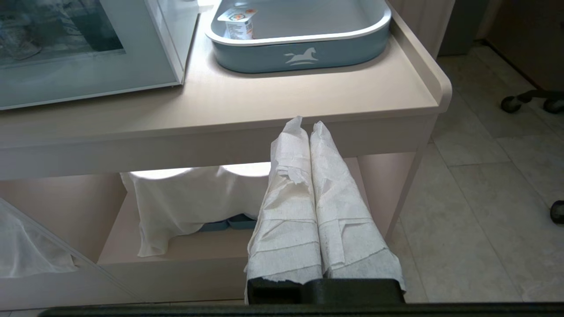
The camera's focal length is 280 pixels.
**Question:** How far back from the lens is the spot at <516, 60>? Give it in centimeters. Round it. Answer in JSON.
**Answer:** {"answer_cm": 187}

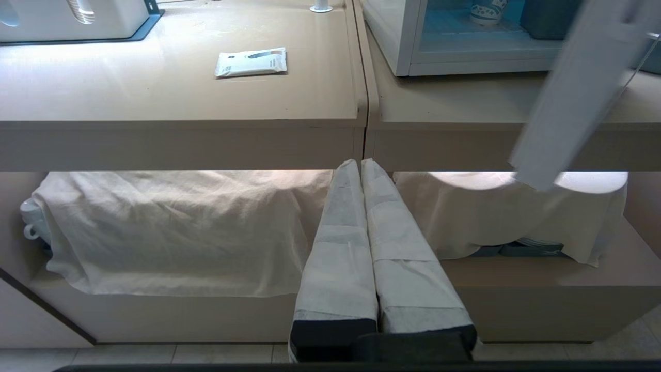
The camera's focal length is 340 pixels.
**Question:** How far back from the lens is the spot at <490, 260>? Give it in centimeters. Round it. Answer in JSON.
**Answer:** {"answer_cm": 88}

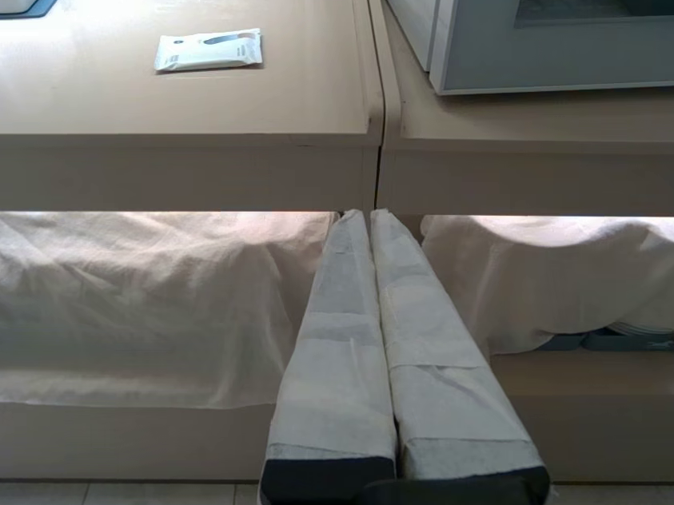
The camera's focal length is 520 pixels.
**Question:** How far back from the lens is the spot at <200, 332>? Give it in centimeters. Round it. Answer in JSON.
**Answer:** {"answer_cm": 83}

